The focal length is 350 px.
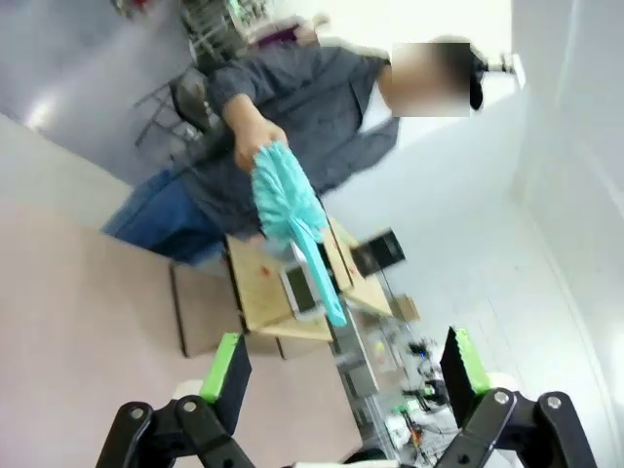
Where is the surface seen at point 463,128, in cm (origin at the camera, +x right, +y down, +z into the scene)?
(114.6, -84.4, 243.1)

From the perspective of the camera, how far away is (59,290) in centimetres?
43.7

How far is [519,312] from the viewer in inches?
127.29

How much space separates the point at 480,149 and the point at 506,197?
1.159 metres

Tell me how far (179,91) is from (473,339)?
11.847 ft

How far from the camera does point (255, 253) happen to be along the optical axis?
29.95 inches

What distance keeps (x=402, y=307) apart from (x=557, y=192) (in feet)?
5.660

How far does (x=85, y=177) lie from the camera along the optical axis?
1.661 meters

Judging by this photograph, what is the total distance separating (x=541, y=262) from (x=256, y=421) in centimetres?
358.7

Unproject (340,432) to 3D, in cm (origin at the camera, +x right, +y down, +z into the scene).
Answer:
(9.4, 64.6, 106.2)

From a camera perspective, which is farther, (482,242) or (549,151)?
(482,242)

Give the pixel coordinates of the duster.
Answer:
[280, 200]

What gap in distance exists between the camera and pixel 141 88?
2559 mm

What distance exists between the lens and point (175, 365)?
23.51 inches

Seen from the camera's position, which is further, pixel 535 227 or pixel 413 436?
pixel 535 227

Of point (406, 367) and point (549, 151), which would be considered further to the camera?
point (406, 367)

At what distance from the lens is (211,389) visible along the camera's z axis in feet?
0.335

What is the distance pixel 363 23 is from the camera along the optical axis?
6.029 ft
